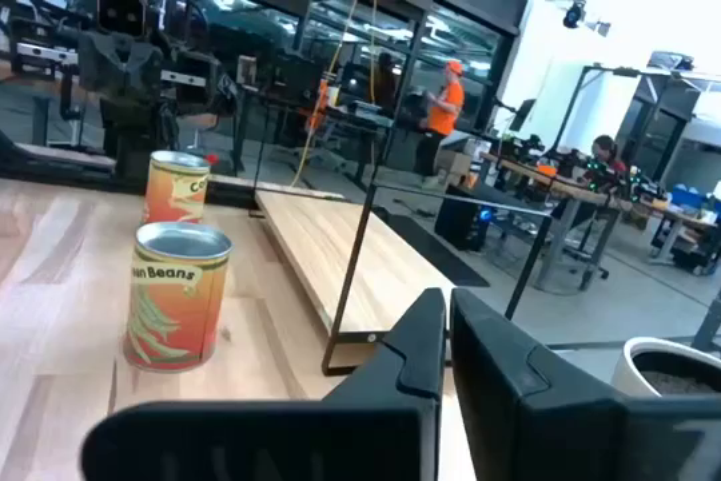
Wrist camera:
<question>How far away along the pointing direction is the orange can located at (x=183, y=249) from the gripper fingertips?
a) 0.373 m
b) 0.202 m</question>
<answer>b</answer>
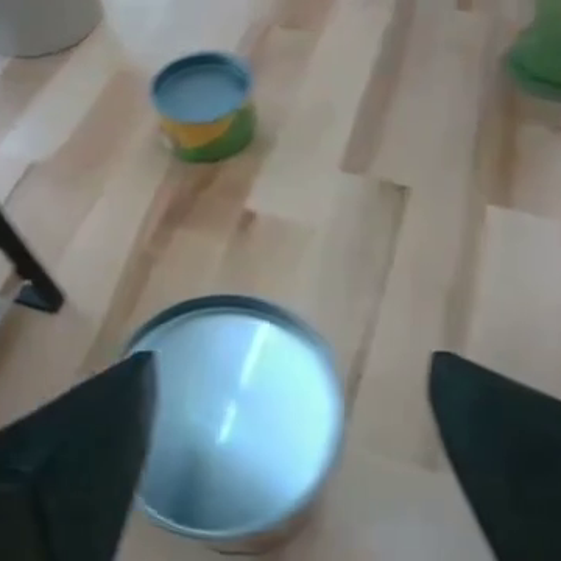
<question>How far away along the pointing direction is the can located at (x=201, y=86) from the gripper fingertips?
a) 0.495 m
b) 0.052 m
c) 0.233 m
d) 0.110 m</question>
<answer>c</answer>
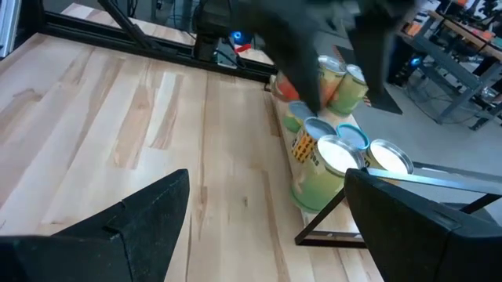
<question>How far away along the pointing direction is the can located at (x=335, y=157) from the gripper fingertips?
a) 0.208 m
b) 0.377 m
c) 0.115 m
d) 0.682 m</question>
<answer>a</answer>
